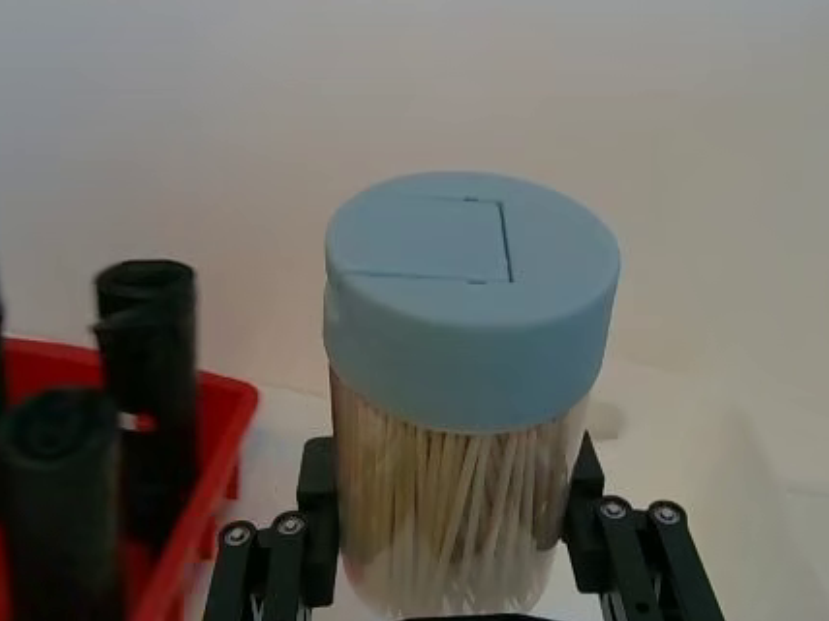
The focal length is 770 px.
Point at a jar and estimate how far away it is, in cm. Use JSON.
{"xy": [473, 281], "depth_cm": 10.7}
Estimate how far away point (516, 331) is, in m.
0.099
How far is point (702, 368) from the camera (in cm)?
52.1
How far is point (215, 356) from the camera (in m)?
0.564
